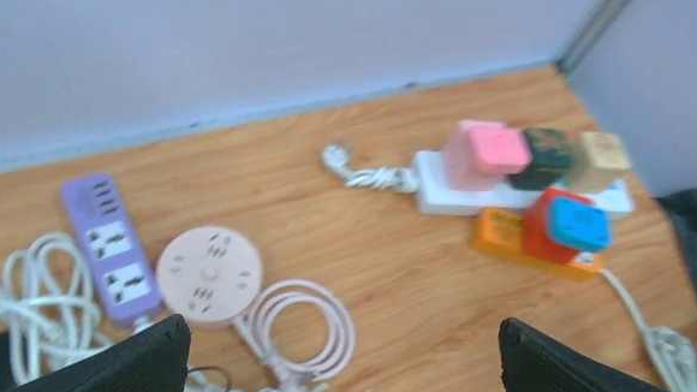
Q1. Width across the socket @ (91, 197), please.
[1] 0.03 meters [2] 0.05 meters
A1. 2

